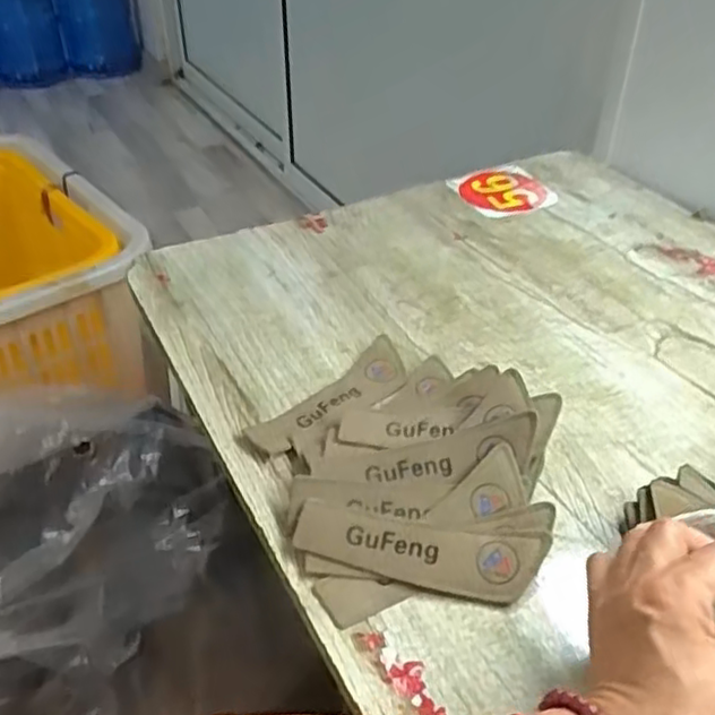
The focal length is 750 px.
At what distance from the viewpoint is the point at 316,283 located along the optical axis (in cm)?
74.9

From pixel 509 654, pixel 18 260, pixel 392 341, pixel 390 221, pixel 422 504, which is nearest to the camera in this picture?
pixel 509 654

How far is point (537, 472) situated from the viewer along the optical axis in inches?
20.59

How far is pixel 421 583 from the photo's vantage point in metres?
0.460

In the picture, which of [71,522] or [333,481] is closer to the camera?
[333,481]

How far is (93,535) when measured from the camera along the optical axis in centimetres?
83.6

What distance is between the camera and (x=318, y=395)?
604 millimetres

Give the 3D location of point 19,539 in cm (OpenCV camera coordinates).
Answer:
(-38.4, 20.7, 85.7)

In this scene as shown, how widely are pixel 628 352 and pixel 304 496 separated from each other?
32.8 cm

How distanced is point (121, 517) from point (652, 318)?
0.597m

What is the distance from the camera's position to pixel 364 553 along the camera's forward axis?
47.3 cm

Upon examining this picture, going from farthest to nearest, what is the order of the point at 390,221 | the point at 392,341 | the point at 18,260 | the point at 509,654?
the point at 18,260 → the point at 390,221 → the point at 392,341 → the point at 509,654

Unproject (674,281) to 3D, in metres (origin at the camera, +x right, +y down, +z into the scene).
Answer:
(0.319, -0.077, 0.758)

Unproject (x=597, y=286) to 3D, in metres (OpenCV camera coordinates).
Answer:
(0.236, -0.069, 0.740)

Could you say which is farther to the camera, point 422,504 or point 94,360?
point 94,360

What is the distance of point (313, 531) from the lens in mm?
485

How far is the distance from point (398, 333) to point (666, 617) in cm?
38.2

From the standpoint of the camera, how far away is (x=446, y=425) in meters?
0.539

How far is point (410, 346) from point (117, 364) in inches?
29.85

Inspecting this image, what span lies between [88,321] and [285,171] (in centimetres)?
146.9

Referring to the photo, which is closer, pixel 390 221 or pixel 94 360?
pixel 390 221

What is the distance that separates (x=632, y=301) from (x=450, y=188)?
0.287 m

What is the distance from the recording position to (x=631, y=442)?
1.868 feet
